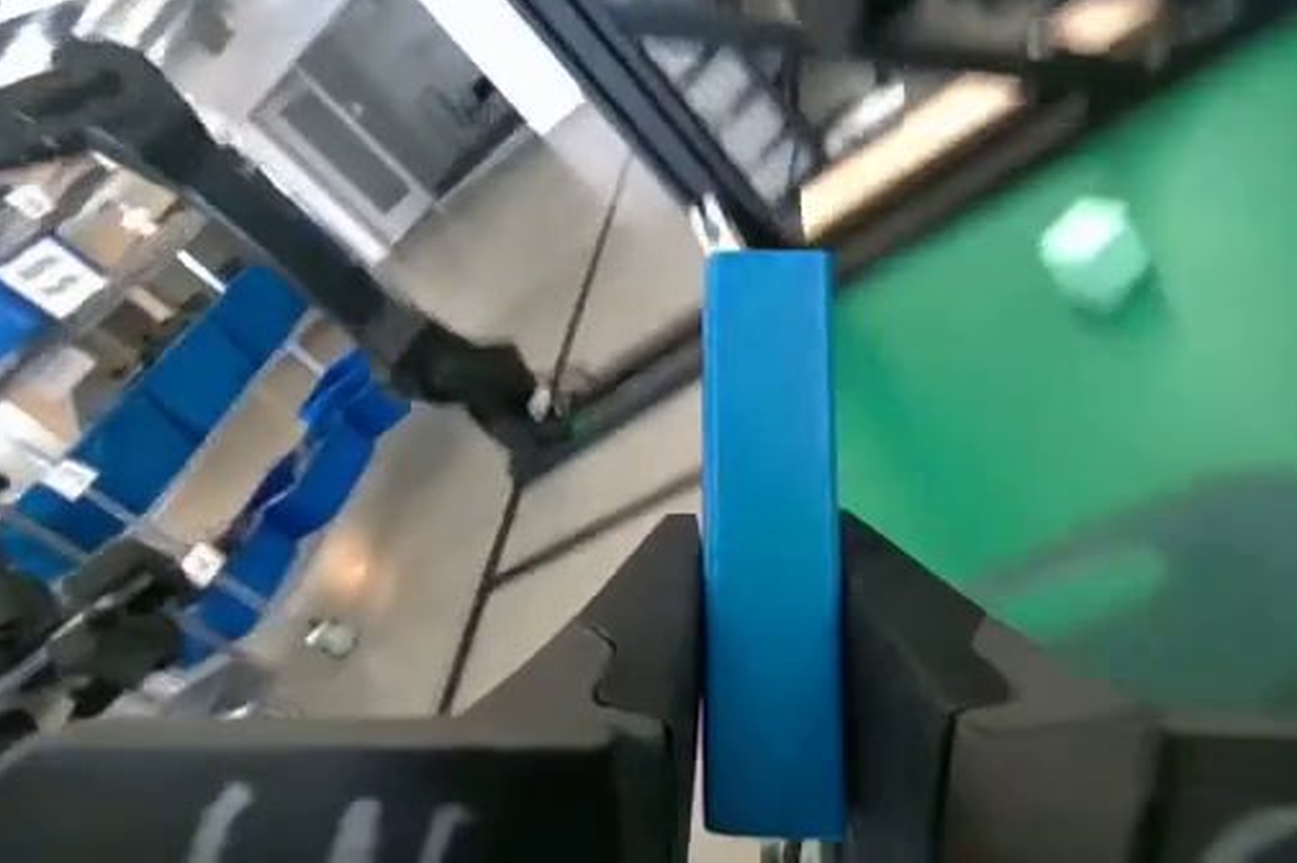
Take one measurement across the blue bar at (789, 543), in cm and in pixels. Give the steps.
Physical size ≈ 1.4 cm
Edges: (701, 545), (840, 543)
Size in the image = √((840 − 701)² + (545 − 543)²) = 139 px
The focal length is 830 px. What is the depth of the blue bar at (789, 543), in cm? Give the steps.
Distance from the camera = focal length × physical size ÷ size in the image = 830 × 1.4 ÷ 139 = 8.4 cm
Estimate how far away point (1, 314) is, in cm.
237.0
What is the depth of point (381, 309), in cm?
60.3
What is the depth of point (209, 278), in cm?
335.0
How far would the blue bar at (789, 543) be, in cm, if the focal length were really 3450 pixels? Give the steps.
Distance from the camera = focal length × physical size ÷ size in the image = 3450 × 1.4 ÷ 139 = 34.7 cm
